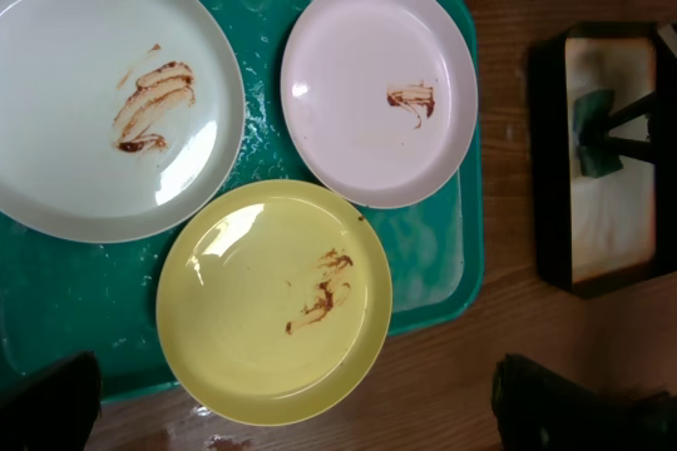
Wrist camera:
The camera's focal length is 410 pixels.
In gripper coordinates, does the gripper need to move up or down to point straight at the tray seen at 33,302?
It's down.

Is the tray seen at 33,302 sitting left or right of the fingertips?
Easy: left.

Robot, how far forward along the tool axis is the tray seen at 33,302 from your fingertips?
150 millimetres along the approach axis.

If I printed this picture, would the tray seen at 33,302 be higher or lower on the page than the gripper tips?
In the picture, the tray seen at 33,302 appears higher than the gripper tips.

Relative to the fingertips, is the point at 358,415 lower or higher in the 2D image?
The point at 358,415 is lower in the 2D image.

